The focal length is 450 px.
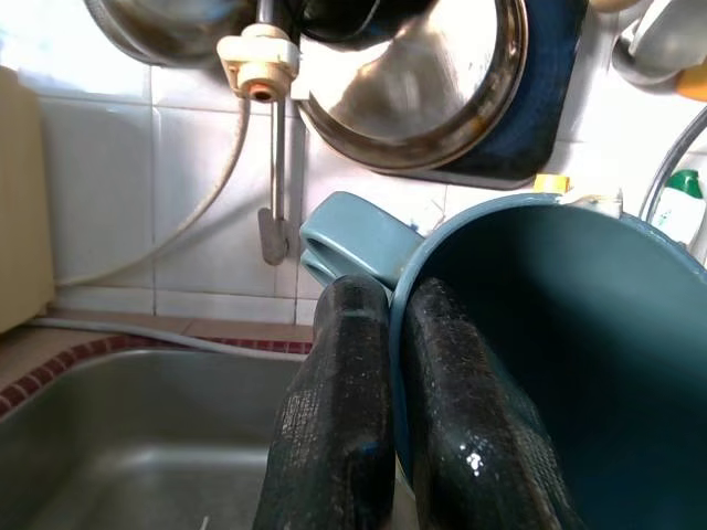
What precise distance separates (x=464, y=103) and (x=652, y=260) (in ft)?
1.403

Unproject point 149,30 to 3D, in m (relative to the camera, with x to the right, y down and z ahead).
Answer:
(-0.202, -0.228, 0.431)

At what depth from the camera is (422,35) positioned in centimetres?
46.6

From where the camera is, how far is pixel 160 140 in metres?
0.559

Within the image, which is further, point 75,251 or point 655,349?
point 75,251

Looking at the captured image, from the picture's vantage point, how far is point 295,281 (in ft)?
1.989

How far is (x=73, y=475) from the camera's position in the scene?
464 mm

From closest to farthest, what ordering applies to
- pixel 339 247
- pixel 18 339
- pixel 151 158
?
pixel 339 247, pixel 18 339, pixel 151 158

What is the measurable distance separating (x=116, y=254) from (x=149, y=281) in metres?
0.053

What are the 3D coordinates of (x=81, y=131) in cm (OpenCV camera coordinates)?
(-34.3, -16.5, 55.0)

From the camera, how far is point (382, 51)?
0.478 m

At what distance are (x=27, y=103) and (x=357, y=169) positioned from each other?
0.380 m

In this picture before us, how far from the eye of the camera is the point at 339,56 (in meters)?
0.489

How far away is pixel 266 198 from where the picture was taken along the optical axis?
1.890 feet

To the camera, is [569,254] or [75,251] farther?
[75,251]

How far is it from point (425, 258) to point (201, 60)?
0.481 m

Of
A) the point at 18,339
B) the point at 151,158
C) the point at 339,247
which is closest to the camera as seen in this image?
the point at 339,247

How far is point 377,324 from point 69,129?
628 mm

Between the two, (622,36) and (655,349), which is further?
(622,36)

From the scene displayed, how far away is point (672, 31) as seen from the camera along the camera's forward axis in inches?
19.39

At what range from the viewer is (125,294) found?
0.592 m

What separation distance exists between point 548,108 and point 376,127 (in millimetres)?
208

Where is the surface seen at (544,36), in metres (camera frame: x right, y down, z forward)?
(0.212, -0.256, 0.497)
